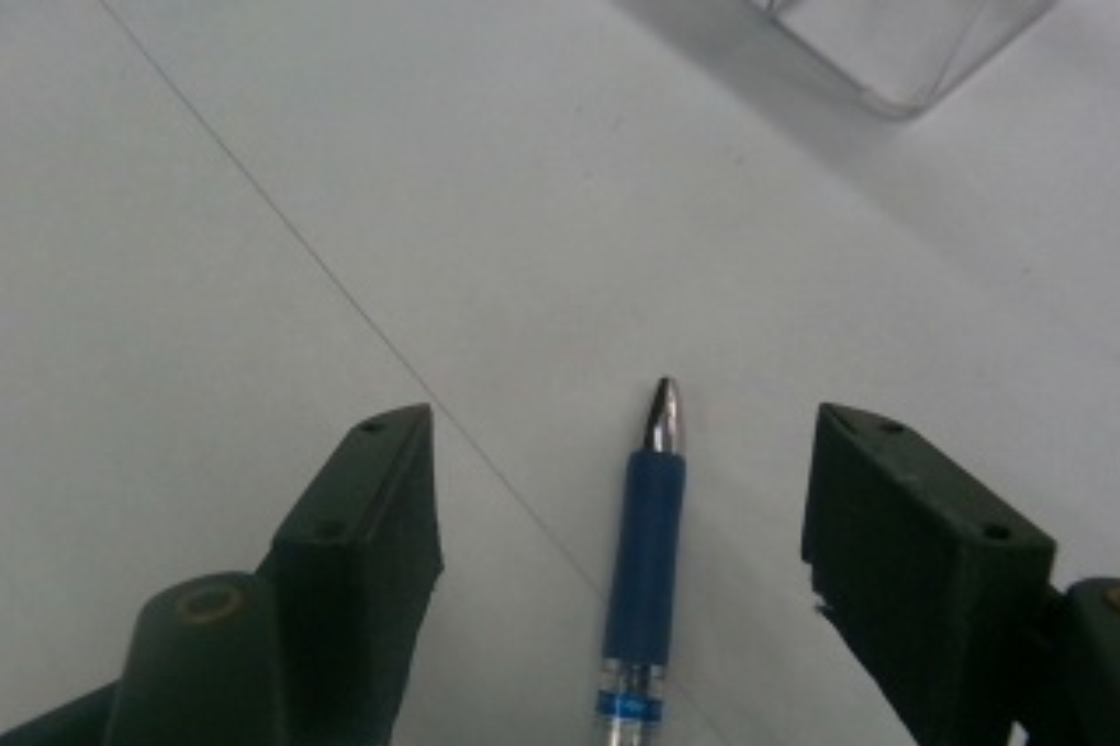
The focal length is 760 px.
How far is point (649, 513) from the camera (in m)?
0.142
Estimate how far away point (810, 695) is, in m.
0.139
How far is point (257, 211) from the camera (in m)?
0.180
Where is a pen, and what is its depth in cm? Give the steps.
Location: (642, 600)
Endpoints: (611, 606), (670, 613)
Size in pixels = sqrt((670 - 611)**2 + (613 - 606)**2) = 59 px
True size ~ 1.1 cm
Distance = focal length * true size / size in pixels = 760 * 1.1 / 59 = 14.2 cm
